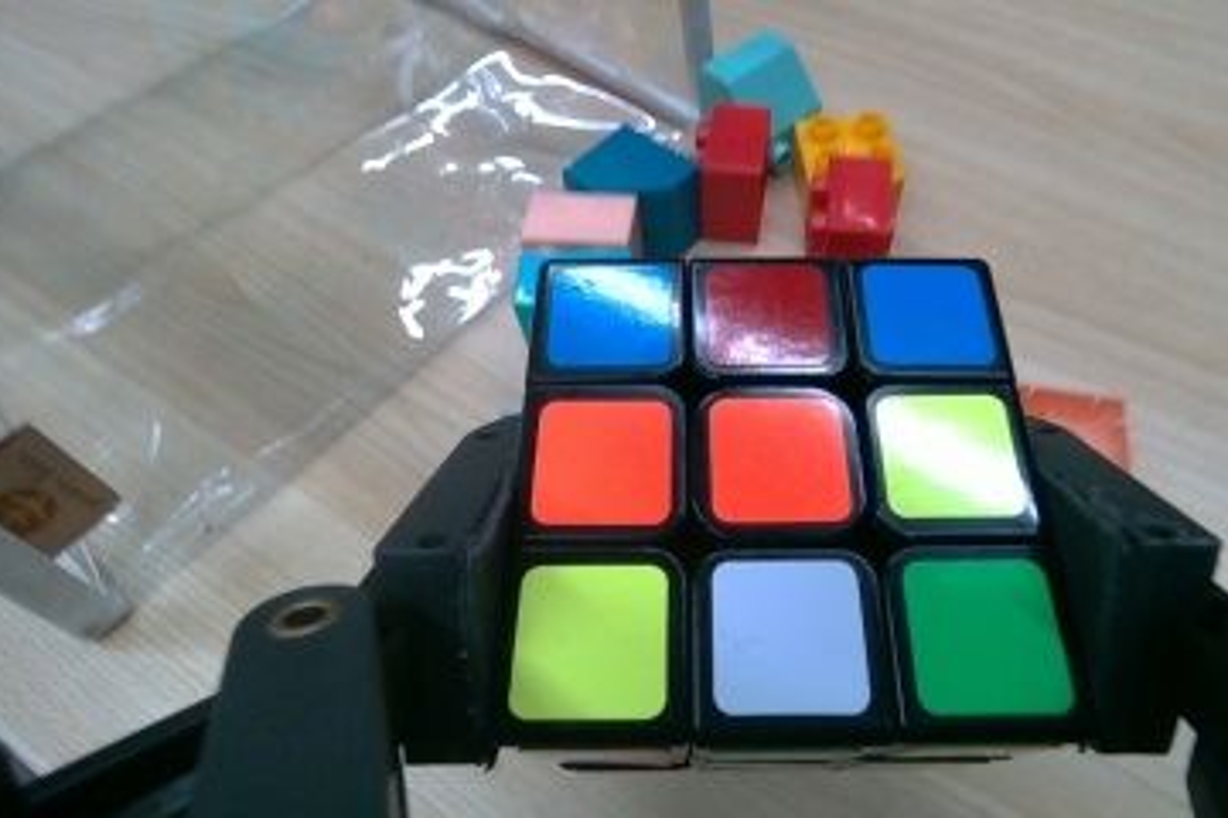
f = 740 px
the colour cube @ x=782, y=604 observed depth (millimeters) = 75
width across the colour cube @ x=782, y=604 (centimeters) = 5.7
